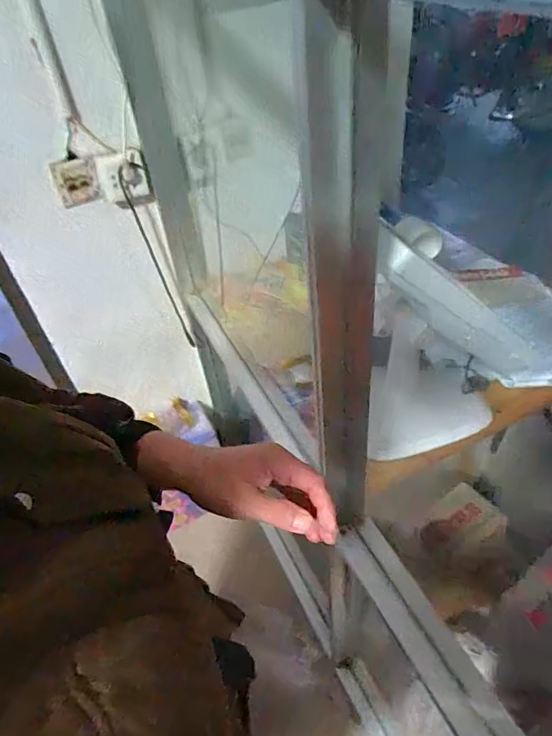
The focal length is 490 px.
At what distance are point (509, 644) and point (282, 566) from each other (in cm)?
57.3

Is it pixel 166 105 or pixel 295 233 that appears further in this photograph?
pixel 295 233

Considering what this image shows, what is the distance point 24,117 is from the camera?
879 millimetres

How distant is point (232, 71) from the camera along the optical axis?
0.931m

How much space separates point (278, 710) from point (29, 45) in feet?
4.889

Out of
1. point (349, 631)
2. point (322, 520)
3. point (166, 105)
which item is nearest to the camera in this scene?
point (322, 520)

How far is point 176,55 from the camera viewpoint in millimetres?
882

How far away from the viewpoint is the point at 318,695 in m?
1.175

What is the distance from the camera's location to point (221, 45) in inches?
35.51

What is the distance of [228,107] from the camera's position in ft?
3.267

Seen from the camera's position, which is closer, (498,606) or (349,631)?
(498,606)

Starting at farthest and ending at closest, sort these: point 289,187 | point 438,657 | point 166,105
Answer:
point 289,187 → point 166,105 → point 438,657

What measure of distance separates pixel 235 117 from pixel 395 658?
127.4 cm

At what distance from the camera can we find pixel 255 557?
1373 millimetres

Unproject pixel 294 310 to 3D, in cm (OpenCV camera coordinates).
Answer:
(3.8, -11.9, 100.9)

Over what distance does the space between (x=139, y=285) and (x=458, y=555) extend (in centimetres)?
98.3

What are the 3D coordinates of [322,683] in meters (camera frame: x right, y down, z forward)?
(0.115, 0.770, 1.186)

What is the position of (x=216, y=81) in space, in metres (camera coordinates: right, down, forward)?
(-0.117, -0.567, 0.960)

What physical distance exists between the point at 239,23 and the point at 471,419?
0.802 meters

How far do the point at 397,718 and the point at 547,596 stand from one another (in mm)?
426

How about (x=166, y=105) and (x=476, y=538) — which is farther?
(x=476, y=538)

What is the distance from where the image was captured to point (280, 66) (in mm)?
884

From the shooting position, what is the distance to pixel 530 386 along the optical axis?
2.927 feet
